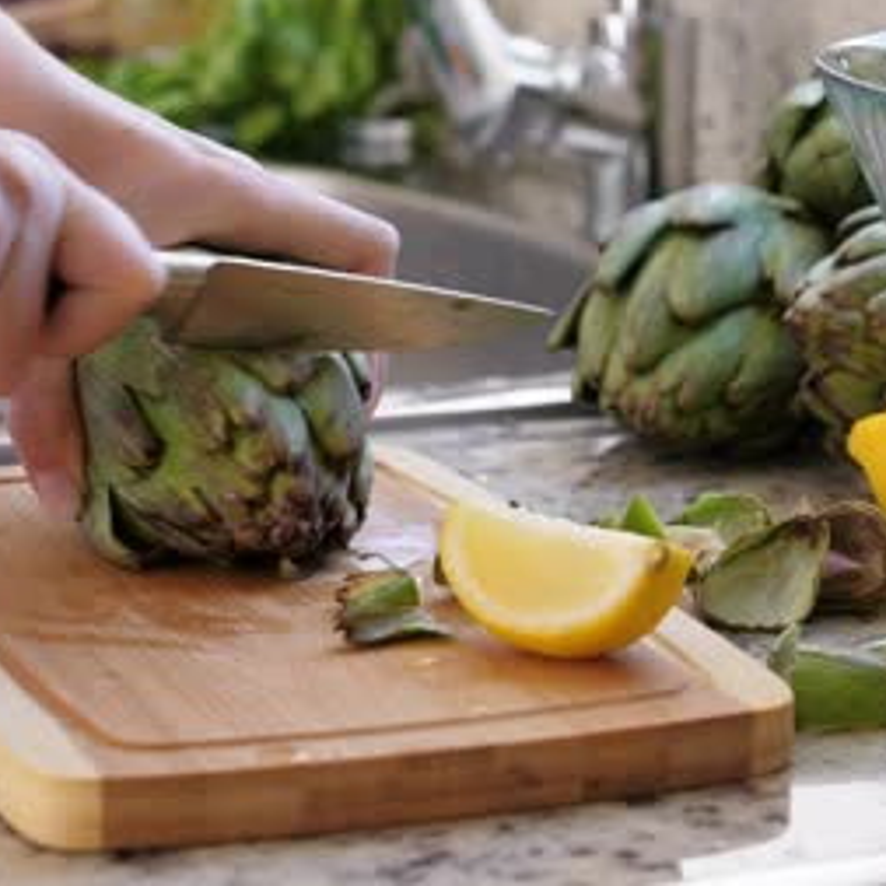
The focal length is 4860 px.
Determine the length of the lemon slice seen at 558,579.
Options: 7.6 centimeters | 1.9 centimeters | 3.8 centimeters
7.6 centimeters
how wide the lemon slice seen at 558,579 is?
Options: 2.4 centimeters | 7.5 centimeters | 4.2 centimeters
4.2 centimeters
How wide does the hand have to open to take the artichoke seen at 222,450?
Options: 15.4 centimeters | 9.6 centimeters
9.6 centimeters
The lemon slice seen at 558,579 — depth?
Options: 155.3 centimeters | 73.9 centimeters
155.3 centimeters
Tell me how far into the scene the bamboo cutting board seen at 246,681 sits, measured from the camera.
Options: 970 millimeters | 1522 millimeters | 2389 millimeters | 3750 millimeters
1522 millimeters
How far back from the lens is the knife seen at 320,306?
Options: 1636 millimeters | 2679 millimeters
1636 millimeters
